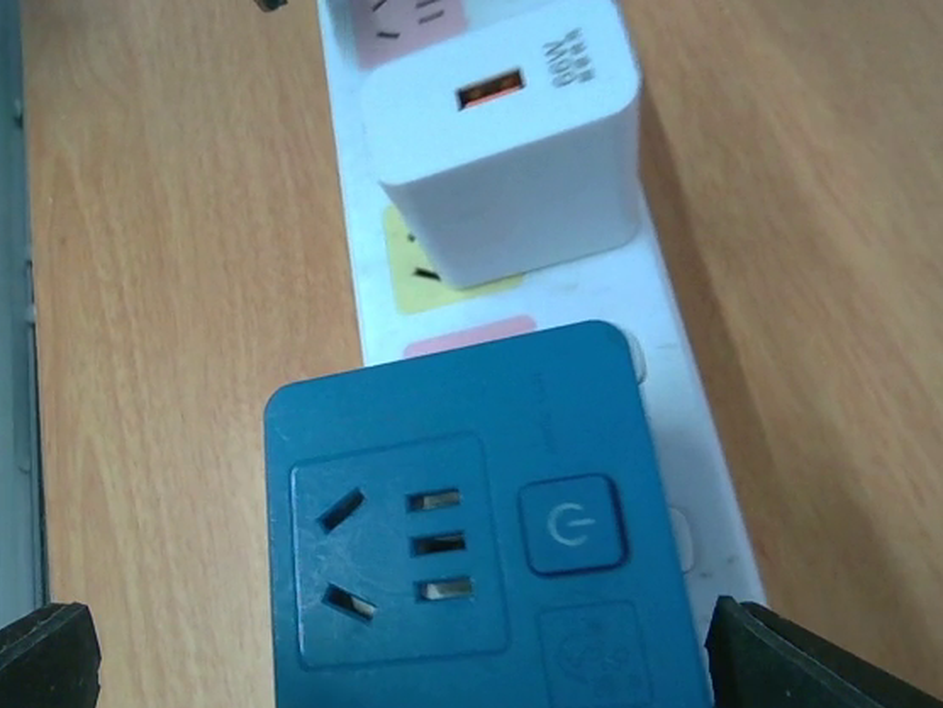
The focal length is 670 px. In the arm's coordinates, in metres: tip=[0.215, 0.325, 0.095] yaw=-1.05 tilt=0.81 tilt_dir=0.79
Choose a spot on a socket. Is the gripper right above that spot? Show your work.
Socket: pixel (480, 610)
Going straight down, the gripper lands at: (399, 639)
Error right in the picture ~ 0.012 m
Error up in the picture ~ 0.003 m
Picture right, in the arm's axes = (cos(yaw), sin(yaw)) = (cos(-1.05), sin(-1.05)) = (0.498, -0.867)
Picture up, in the arm's axes = (-sin(yaw), cos(yaw)) = (0.867, 0.498)
Move = error right * picture right + error up * picture up = 0.012 * (0.498, -0.867) + 0.003 * (0.867, 0.498) = (0.009, -0.009) m
Target = tip + move = (0.215, 0.325) + (0.009, -0.009) = (0.224, 0.316) m
Distance to move = sqrt(0.009**2 + (-0.009)**2) = 0.013 m
Lined up (within 0.02 m)? 0.013 < 0.02, so yes
